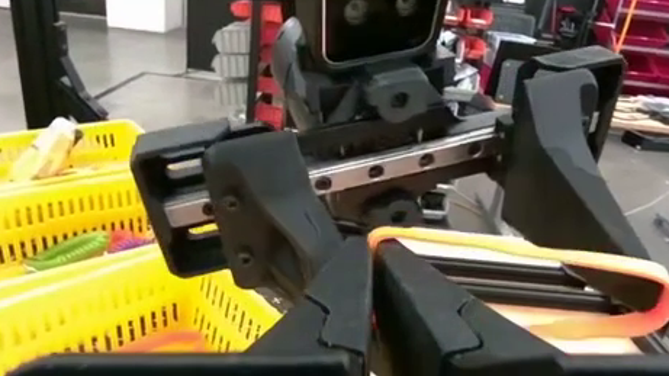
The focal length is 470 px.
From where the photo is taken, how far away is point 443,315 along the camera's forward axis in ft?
0.22

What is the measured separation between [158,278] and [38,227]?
0.12 m

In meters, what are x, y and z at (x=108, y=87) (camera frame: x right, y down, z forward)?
(-1.781, -0.788, 3.586)

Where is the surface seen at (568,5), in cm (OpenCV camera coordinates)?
(213.7, -167.8, 426.1)

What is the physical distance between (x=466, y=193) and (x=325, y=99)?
285.2 cm

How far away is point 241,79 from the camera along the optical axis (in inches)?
102.97

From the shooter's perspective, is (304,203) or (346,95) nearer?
(304,203)

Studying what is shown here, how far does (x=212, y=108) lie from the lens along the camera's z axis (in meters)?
3.52

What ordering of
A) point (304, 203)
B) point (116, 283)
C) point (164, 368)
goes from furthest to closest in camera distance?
point (116, 283) → point (304, 203) → point (164, 368)

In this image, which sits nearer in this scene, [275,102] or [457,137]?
[457,137]

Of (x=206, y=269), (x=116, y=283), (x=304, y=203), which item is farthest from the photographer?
(x=116, y=283)

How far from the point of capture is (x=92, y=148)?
44.8 cm

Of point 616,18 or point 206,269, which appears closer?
point 206,269

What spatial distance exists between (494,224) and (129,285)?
2.52 meters

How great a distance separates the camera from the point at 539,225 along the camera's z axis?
16.1cm

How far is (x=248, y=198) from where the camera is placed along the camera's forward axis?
139 mm

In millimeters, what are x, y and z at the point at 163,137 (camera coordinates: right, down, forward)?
(-55, -16, 147)

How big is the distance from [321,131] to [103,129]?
0.37 m

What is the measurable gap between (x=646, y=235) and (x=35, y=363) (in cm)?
327.8

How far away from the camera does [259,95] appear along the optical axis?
264.3 cm

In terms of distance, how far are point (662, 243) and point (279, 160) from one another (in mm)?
3185

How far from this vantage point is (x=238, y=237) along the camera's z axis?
14.8 cm

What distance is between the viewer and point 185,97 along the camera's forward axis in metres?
3.66
